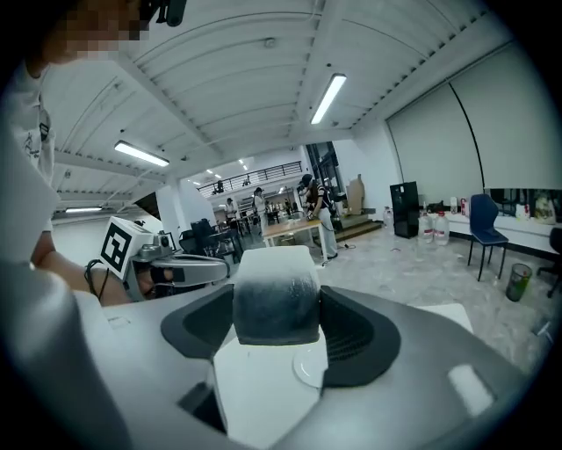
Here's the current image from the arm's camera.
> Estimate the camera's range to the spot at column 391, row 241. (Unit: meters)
2.180 m
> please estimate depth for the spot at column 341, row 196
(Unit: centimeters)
509.9 cm
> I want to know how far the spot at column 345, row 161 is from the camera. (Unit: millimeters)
4293 mm
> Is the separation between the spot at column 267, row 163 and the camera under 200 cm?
No
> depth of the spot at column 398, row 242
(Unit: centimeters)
203.7 cm
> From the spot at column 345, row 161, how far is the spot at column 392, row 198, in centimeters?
272.0 cm
